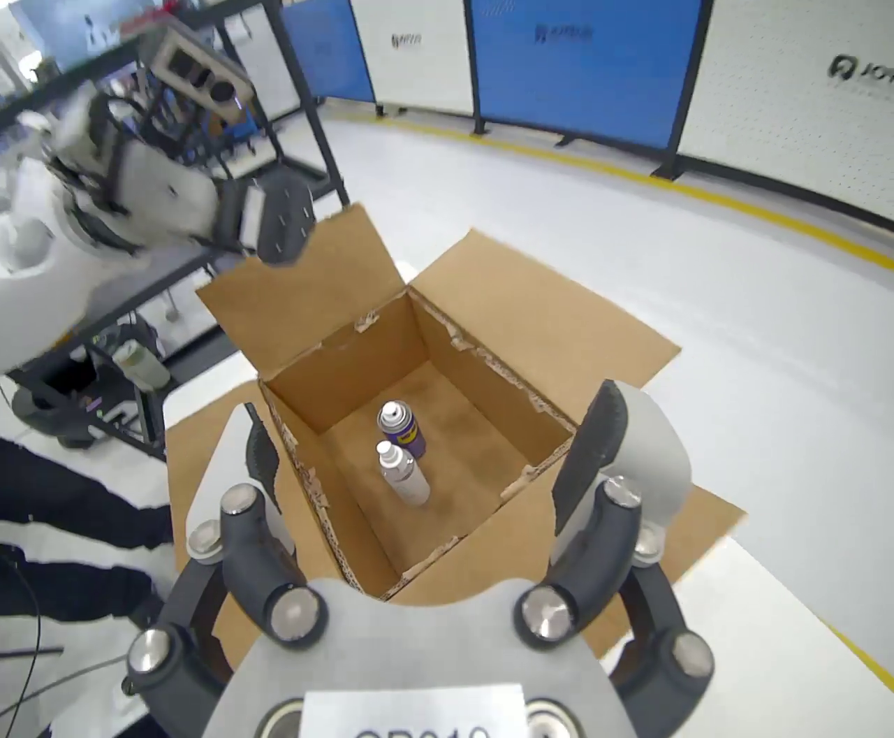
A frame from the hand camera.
Operator: Teleop here, how wide is the white bottle @ x=401, y=472 so I can set the jaws?
Robot: About 38 mm.
Operator: Range to the white bottle @ x=401, y=472?
Robot: I'd say 361 mm.
Operator: Find the distance between the box @ x=498, y=352 and the can @ x=395, y=418.
Robot: It's about 144 mm.
